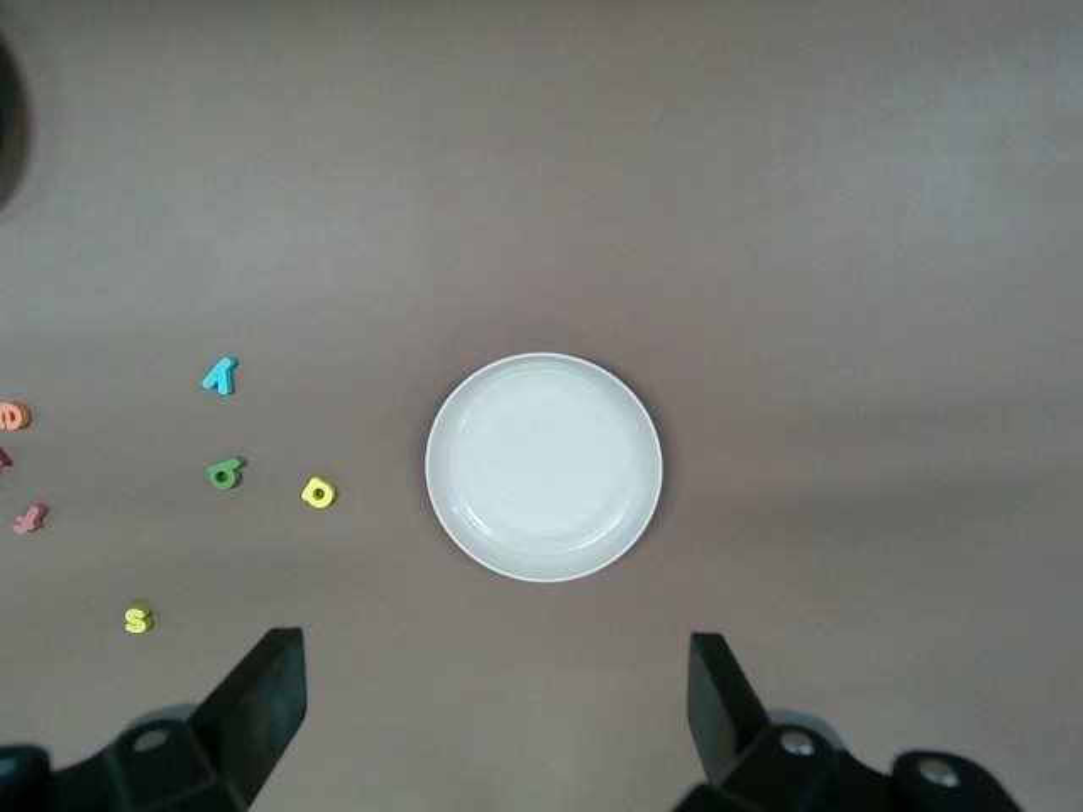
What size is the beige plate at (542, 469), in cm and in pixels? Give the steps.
Actual span ≈ 20.1 cm
Edge pixels: (425, 467), (664, 467)
Span in the image = 664 - 425 = 239 px
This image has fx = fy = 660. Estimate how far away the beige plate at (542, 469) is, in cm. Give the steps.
Distance from the camera = focal length · actual span / span in the image = 660 · 20.1 / 239 = 55.5 cm
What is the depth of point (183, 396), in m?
0.581
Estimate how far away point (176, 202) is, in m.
0.552
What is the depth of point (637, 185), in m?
0.529
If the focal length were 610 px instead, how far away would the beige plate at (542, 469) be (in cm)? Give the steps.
Distance from the camera = focal length · actual span / span in the image = 610 · 20.1 / 239 = 51.3 cm
